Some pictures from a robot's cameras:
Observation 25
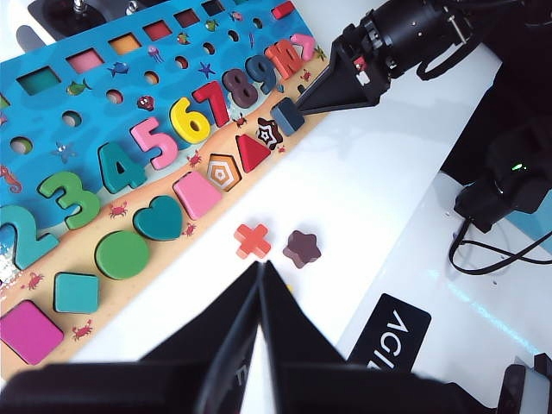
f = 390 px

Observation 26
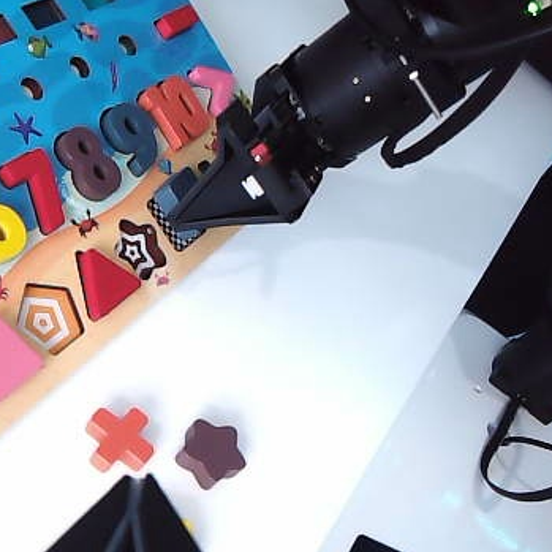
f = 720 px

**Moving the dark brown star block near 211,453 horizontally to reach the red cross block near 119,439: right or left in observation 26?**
left

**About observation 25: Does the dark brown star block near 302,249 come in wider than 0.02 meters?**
yep

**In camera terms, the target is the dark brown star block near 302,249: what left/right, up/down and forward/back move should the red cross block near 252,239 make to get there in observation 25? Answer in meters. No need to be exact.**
0.05 right, 0.01 down, 0.02 forward

